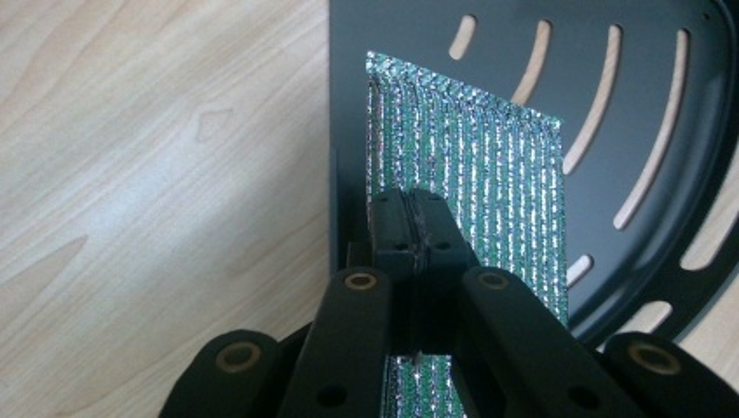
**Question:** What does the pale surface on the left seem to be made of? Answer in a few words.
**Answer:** Light wood or wood-look laminate

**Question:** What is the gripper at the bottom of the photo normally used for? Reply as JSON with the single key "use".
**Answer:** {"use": "grasping and holding objects"}

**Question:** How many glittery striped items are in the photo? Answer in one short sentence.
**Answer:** There is one glittery striped item.

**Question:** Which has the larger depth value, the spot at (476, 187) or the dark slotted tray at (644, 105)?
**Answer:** The dark slotted tray.

